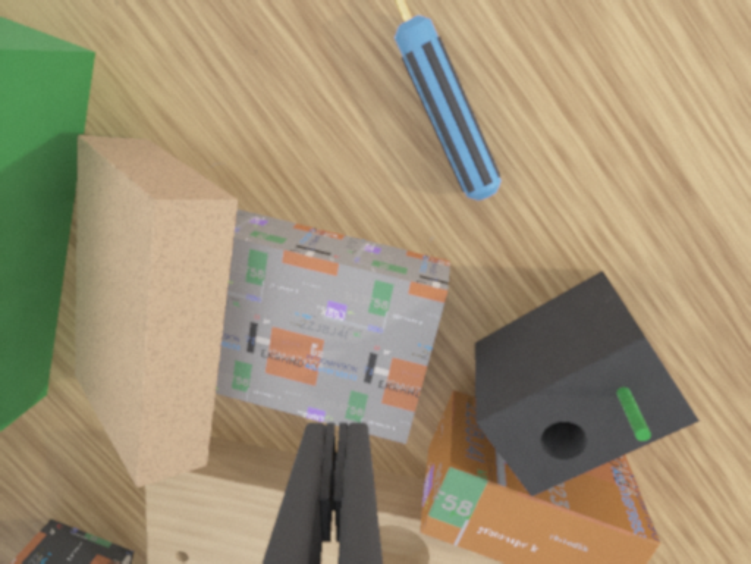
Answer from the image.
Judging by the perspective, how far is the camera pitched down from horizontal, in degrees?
68
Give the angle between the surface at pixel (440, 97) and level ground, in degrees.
7
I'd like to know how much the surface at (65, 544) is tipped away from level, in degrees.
90
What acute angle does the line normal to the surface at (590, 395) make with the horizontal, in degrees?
90
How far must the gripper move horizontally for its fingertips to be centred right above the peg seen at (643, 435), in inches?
3
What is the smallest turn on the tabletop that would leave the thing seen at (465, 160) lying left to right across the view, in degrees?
63
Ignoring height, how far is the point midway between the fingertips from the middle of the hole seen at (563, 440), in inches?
3
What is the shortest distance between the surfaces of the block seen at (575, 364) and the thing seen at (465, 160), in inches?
2
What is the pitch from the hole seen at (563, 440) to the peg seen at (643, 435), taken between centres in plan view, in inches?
1
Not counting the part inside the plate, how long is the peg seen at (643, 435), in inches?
1
